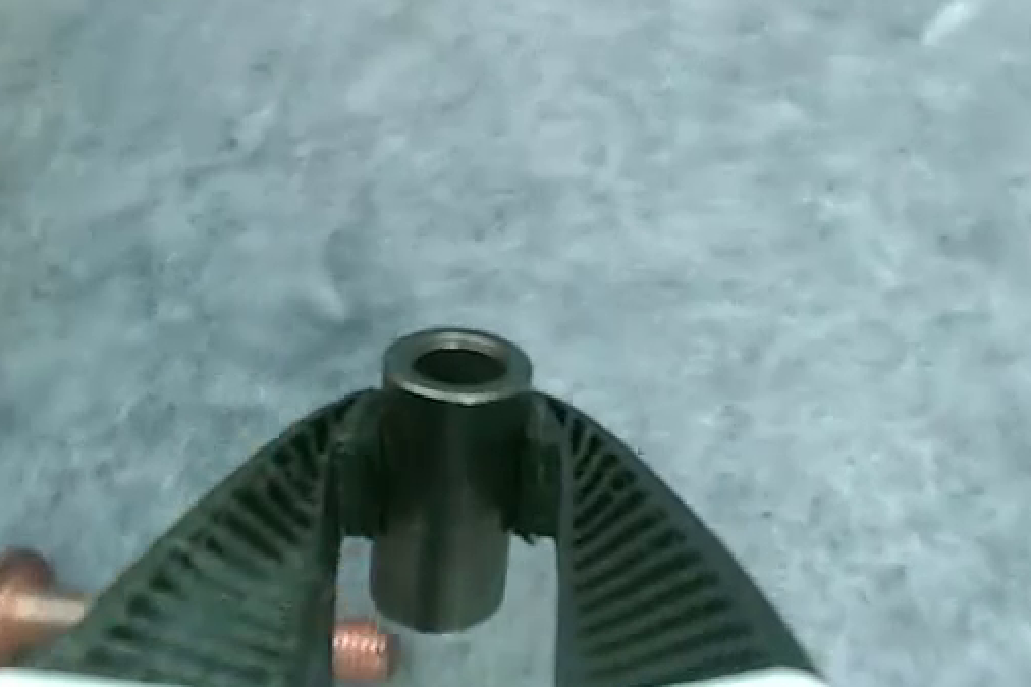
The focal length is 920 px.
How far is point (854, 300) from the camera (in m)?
0.139
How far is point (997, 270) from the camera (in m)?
0.136
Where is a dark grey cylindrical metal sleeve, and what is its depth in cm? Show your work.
Position in the image: (463, 465)
Endpoints: (423, 631), (463, 330)
Span in pixels = sqrt((463 - 423)**2 + (631 - 330)**2) = 304 px
Physical span ~ 3.9 cm
Depth = focal length * physical span / span in pixels = 920 * 3.9 / 304 = 11.8 cm
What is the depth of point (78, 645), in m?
0.078
